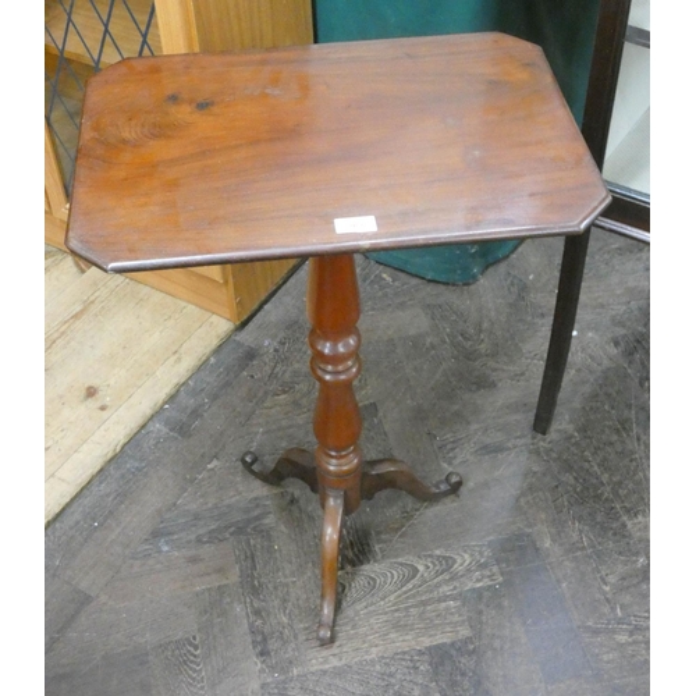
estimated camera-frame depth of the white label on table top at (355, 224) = 1.336 m
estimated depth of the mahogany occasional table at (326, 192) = 1.369 m
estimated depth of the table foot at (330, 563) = 1.741 m
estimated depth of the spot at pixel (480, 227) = 1.337 m
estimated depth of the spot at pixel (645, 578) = 1.800 m
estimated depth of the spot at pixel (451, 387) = 2.045 m
